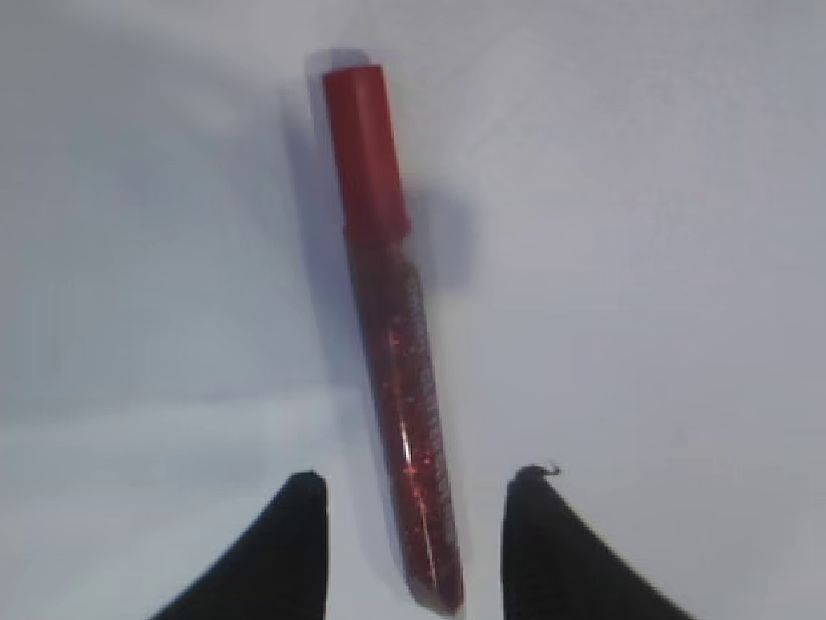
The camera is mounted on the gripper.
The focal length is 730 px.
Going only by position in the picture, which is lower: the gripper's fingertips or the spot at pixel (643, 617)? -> the spot at pixel (643, 617)
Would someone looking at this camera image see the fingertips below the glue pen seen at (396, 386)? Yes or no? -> yes
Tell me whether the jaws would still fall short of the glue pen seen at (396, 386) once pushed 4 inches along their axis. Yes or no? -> no
